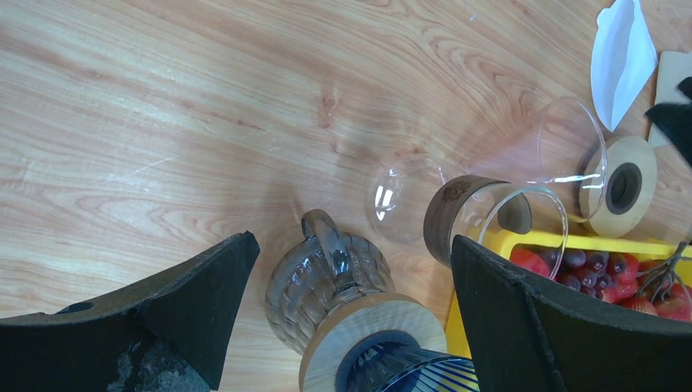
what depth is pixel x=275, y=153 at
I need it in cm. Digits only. 27.6
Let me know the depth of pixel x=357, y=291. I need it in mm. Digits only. 223
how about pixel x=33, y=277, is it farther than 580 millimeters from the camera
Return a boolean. False
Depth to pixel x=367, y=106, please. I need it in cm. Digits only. 29.6
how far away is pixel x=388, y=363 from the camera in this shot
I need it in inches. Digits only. 7.1
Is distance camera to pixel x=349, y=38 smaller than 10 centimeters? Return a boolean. False
